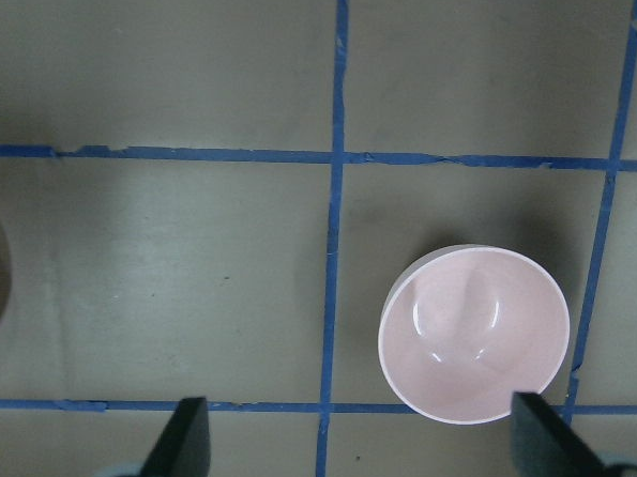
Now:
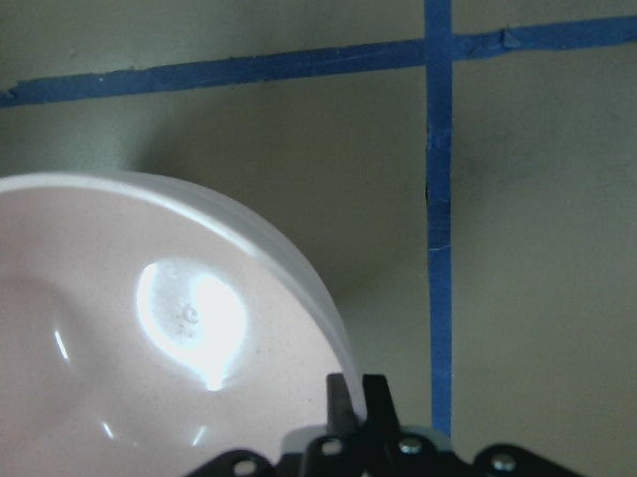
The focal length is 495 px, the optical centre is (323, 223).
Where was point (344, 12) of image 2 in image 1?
[295, 136]
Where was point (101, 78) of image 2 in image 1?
[173, 151]
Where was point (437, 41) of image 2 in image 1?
[336, 154]
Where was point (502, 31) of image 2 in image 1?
[364, 153]
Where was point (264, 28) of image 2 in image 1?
[258, 138]
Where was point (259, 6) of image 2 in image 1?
[257, 129]
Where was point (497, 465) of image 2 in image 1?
on the gripper
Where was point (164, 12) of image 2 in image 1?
[211, 125]
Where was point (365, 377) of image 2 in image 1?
on the gripper
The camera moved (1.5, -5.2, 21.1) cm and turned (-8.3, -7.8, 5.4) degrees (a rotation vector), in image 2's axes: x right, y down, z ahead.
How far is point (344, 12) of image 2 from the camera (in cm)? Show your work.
Match in image 1: (295, 136)
Lens distortion: small
With the camera's turn undone = (295, 136) rotated by (8.3, 7.8, -5.4) degrees = (351, 59)
Shift in y = 59 - 12 = 47 px
Pixels from centre = 59 - 223 = -164 px
Depth = (focal length * move down - pixels from centre * move ahead) / shift = (495 * (-5.2) - (-164) * 21.1) / 47 = (-2574 - (-3460.4)) / 47 = 886.4 / 47 = 18.9 cm
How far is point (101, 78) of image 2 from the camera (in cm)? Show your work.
Match in image 1: (173, 151)
Lens distortion: small
With the camera's turn undone = (173, 151) rotated by (8.3, 7.8, -5.4) degrees = (231, 91)
Shift in x = 231 - 101 = 130 px
Pixels from centre = 231 - 323 = -92 px
Depth = (focal length * move right - pixels from centre * move ahead) / shift = (495 * 1.5 - (-92) * 21.1) / 130 = (742.5 - (-1941.2)) / 130 = 2683.7 / 130 = 20.6 cm
